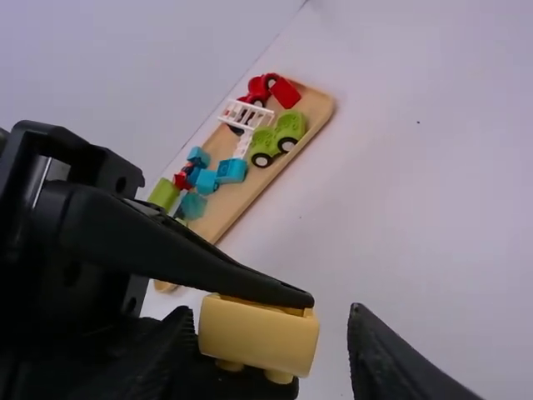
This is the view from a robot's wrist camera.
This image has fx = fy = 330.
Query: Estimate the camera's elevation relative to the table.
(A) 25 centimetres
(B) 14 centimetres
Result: (A) 25 centimetres
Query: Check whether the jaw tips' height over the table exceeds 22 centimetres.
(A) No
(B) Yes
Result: (A) No
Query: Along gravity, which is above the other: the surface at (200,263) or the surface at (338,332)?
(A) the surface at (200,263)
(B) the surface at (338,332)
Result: (A) the surface at (200,263)
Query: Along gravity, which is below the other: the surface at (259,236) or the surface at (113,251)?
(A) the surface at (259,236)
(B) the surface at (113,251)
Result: (A) the surface at (259,236)
